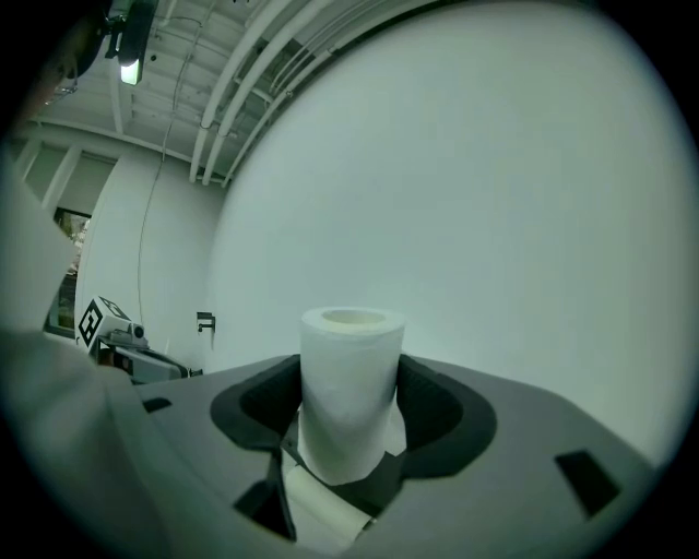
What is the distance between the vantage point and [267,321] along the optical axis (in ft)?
1.151

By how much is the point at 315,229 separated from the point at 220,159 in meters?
2.264

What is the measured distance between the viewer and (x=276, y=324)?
1.049ft

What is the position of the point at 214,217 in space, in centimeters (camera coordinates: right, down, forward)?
(-164.1, -72.5, 161.9)

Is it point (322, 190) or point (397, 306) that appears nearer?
point (397, 306)

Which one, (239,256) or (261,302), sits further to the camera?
(239,256)

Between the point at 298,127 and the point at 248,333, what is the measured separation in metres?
0.747

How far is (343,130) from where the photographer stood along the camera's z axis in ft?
0.951

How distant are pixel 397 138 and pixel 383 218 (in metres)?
0.139

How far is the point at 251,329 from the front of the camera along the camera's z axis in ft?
1.327

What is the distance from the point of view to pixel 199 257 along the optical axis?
1473 millimetres

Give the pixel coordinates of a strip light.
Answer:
(129, 71)

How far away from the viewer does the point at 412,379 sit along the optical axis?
0.070m

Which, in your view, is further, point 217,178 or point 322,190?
point 217,178

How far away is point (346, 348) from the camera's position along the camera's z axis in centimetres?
6.8

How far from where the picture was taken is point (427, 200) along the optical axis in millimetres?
162

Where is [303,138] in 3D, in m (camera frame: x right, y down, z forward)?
(-0.147, -0.443, 0.423)

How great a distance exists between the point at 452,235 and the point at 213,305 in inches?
50.41
